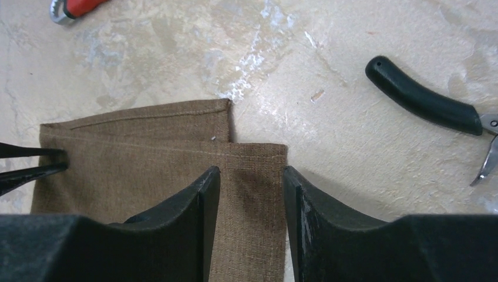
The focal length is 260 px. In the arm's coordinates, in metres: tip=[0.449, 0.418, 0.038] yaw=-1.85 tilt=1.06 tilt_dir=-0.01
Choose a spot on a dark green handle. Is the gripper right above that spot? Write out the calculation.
Dark green handle: pixel (443, 111)
Spot straight below the gripper: (261, 171)
Error right in the image ≈ 0.096 m
Error up in the image ≈ 0.028 m
Image right, in the arm's axes = (cos(yaw), sin(yaw)) = (cos(-1.85), sin(-1.85)) = (-0.276, -0.961)
Image up, in the arm's axes = (-sin(yaw), cos(yaw)) = (0.961, -0.276)
Move = error right · image right + error up · image up = 0.096 · (-0.276, -0.961) + 0.028 · (0.961, -0.276) = (0.000, -0.100) m
New position = tip + move = (0.449, 0.418) + (0.000, -0.100) = (0.449, 0.318) m
Length of the move = √(0.000² + (-0.100)²) = 0.100 m
Lined up (within 0.02 m)? 0.100 ≥ 0.02, so no
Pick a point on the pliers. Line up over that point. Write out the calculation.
Pliers: pixel (59, 17)
Spot straight below the gripper: (261, 171)
Error right in the image ≈ -0.211 m
Error up in the image ≈ 0.153 m
Image right, in the arm's axes = (cos(yaw), sin(yaw)) = (cos(-1.85), sin(-1.85)) = (-0.276, -0.961)
Image up, in the arm's axes = (-sin(yaw), cos(yaw)) = (0.961, -0.276)
Move = error right · image right + error up · image up = -0.211 · (-0.276, -0.961) + 0.153 · (0.961, -0.276) = (0.205, 0.161) m
New position = tip + move = (0.449, 0.418) + (0.205, 0.161) = (0.654, 0.579) m
Length of the move = √(0.205² + 0.161²) = 0.261 m
Lined up already (within 0.02 m)? 0.261 ≥ 0.02, so no
